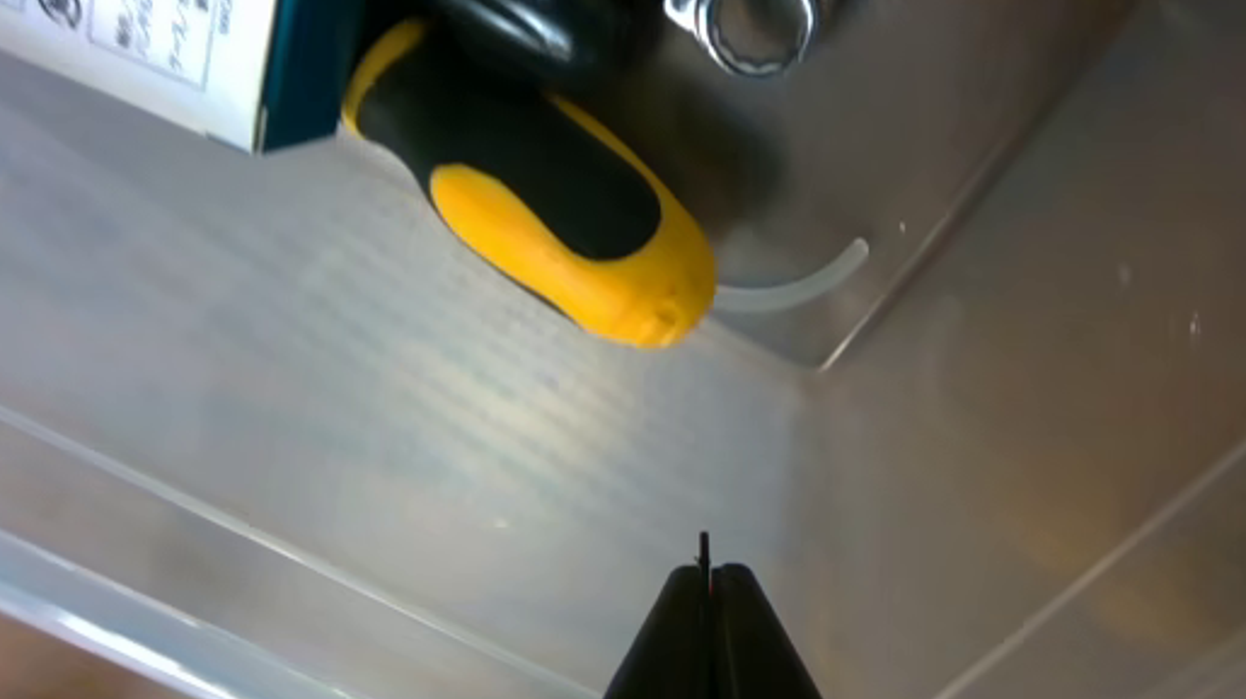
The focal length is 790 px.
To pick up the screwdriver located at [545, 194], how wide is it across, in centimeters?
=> About 3.0 centimeters.
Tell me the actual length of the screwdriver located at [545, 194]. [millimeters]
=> About 68 millimeters.
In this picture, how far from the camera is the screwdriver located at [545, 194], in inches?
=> About 5.0 inches.
